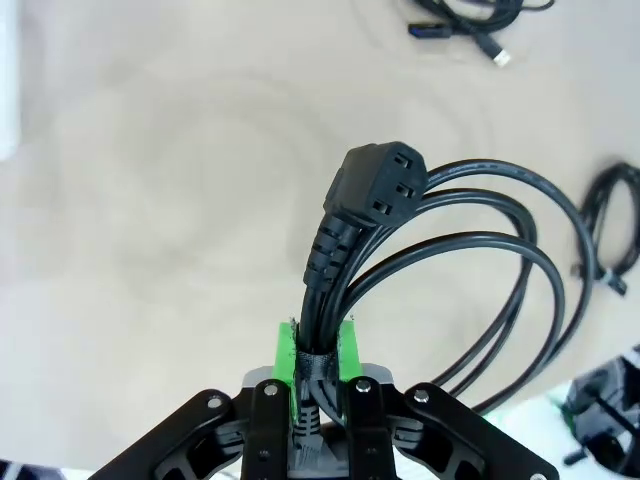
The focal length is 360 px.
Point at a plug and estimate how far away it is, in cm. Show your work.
Position in the image: (378, 185)
Edge pixels: (360, 227), (397, 142)
Span in the image = sqrt((397 - 360)^2 + (227 - 142)^2) = 93 px
Real span ≈ 3.0 cm
Distance from the camera = focal length * real span / span in the image = 360 * 3.0 / 93 = 11.6 cm
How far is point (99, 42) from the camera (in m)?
0.20
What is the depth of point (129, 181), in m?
0.24
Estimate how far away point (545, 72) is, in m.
0.26
